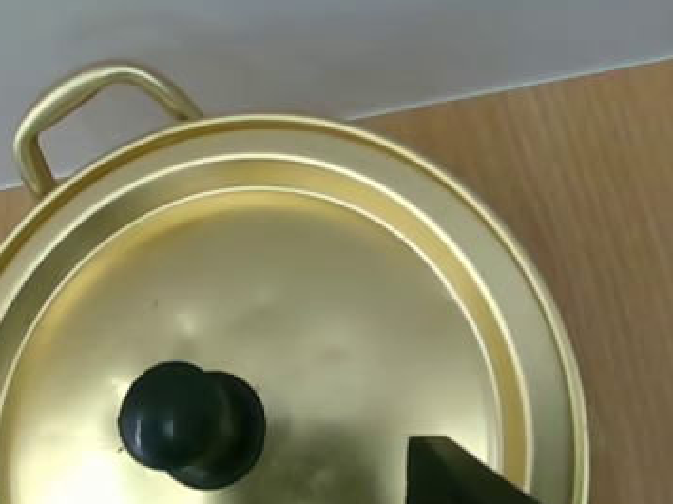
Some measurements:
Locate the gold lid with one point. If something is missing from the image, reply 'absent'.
[303, 320]

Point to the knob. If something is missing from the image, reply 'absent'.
[194, 421]

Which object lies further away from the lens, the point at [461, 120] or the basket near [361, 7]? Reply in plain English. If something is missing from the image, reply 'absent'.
absent

